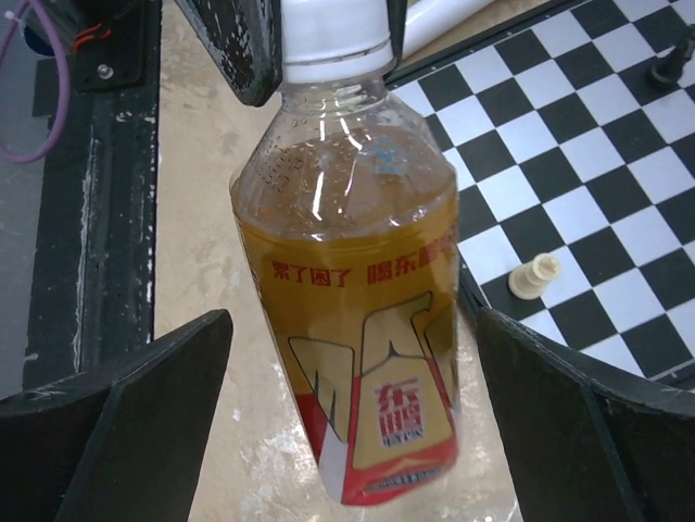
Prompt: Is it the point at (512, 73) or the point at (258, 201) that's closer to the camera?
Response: The point at (258, 201)

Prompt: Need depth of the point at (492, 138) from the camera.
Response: 33.8cm

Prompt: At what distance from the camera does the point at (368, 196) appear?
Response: 9.8cm

